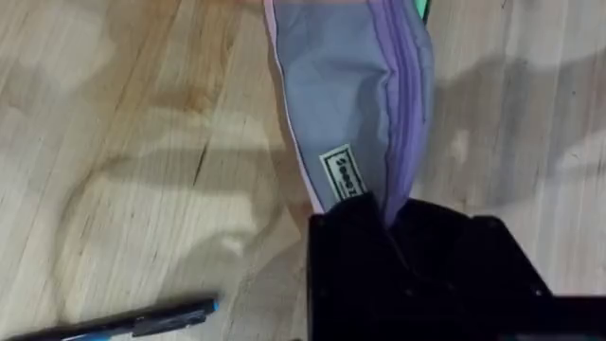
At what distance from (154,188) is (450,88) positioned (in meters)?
0.249

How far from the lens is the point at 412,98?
17.9 centimetres

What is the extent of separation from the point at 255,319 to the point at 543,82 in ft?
1.042

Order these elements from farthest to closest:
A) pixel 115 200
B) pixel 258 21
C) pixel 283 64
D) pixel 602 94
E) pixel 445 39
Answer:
pixel 602 94, pixel 445 39, pixel 258 21, pixel 115 200, pixel 283 64

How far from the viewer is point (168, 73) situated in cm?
25.2

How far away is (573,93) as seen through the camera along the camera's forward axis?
0.314m

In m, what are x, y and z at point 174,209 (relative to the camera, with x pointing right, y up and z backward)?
(-0.088, -0.025, -0.243)

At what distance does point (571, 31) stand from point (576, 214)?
0.556 feet

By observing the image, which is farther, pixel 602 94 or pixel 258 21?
pixel 602 94

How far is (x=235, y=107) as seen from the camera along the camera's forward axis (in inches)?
10.17

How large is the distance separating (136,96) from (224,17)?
0.089 metres

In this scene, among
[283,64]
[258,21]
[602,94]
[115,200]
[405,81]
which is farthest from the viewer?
[602,94]

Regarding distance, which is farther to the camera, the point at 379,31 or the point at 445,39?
the point at 445,39

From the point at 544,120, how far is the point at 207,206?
29.8 cm

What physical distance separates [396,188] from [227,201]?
12.6 cm

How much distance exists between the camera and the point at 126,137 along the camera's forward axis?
0.796 feet

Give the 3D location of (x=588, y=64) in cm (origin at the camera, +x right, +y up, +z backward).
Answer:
(26.8, 10.1, -32.1)

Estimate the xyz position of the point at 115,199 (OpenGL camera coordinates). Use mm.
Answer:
(-127, -17, -237)

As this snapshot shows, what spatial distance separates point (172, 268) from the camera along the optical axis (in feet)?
0.783

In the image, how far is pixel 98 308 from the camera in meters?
0.228

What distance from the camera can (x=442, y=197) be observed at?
0.919 ft

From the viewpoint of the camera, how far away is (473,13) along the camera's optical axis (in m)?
0.305

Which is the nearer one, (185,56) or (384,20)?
(384,20)
